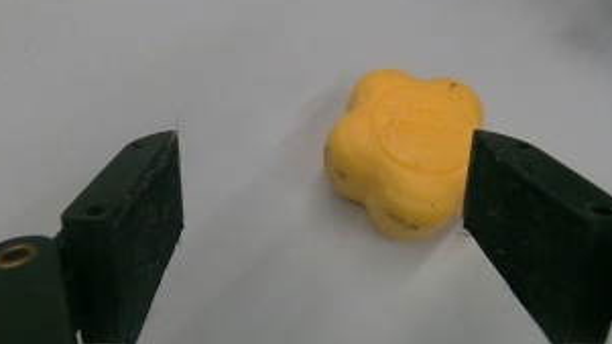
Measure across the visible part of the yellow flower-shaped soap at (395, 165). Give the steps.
True size ≈ 5.7 cm
Endpoints: (380, 228), (416, 79)
Size in the image = √((416 − 380)² + (228 − 79)²) = 153 px
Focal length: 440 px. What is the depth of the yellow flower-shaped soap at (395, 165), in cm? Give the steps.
Distance from the camera = focal length × true size ÷ size in the image = 440 × 5.7 ÷ 153 = 16.4 cm
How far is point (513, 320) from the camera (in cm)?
15.4
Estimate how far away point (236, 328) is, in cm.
15.0
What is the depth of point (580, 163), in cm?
19.0
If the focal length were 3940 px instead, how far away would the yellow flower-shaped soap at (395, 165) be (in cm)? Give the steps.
Distance from the camera = focal length × true size ÷ size in the image = 3940 × 5.7 ÷ 153 = 146.8 cm
